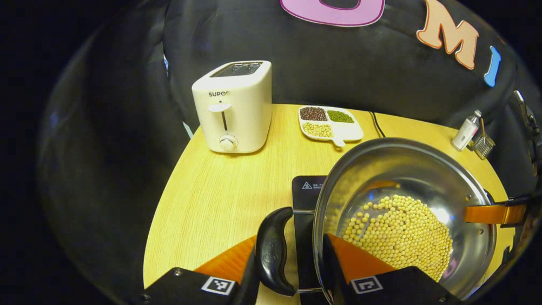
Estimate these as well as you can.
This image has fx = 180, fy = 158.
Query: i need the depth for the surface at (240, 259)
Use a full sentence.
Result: The distance from the camera to the surface at (240, 259) comes out to 89 mm.
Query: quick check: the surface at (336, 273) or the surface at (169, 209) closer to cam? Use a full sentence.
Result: In the comparison between the surface at (336, 273) and the surface at (169, 209), the closer to the camera is the surface at (336, 273).
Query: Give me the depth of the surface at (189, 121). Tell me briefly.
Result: The scene depth at the surface at (189, 121) is 572 mm.
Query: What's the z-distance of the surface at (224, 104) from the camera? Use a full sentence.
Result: As far as I can tell, the surface at (224, 104) is 241 mm from the camera.
